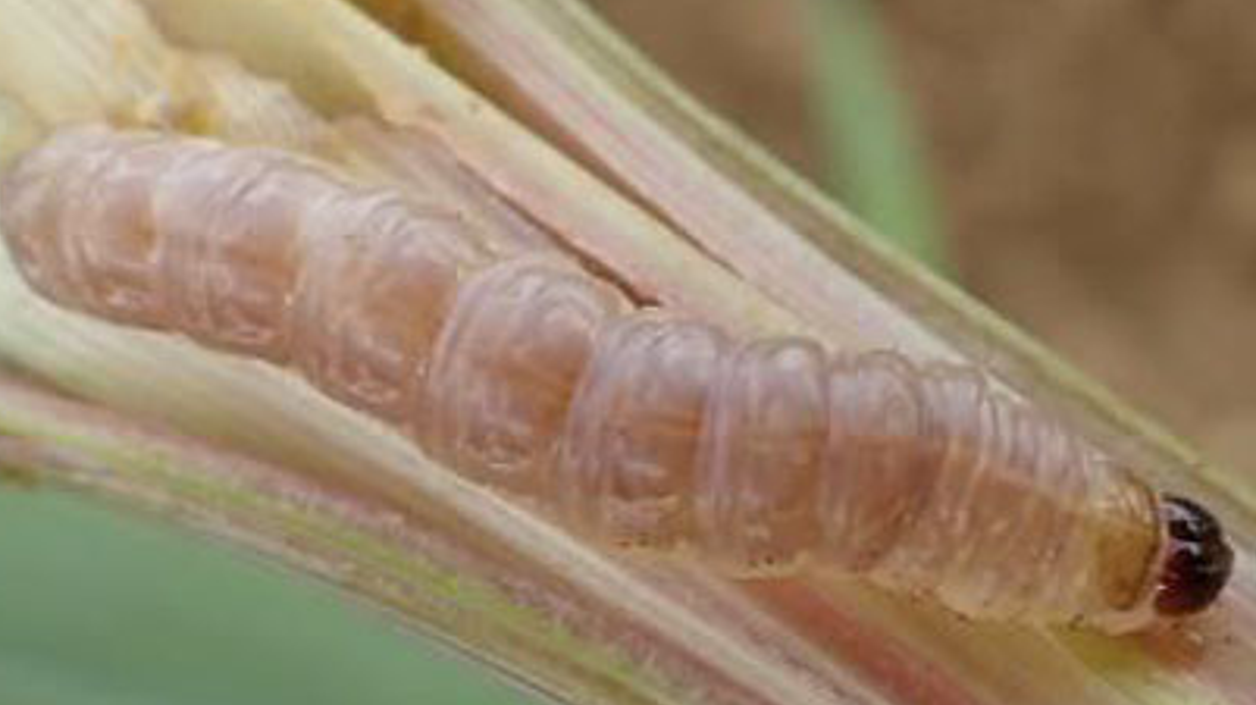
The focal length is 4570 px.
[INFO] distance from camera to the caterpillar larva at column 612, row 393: 3.5 inches
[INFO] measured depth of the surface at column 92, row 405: 3.8 inches
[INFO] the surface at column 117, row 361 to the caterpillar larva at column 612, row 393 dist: 0.5 inches
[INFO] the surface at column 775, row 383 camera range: 3.5 inches
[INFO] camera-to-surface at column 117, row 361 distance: 3.8 inches
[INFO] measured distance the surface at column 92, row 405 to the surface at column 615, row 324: 0.5 inches
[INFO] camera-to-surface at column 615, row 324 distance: 3.5 inches
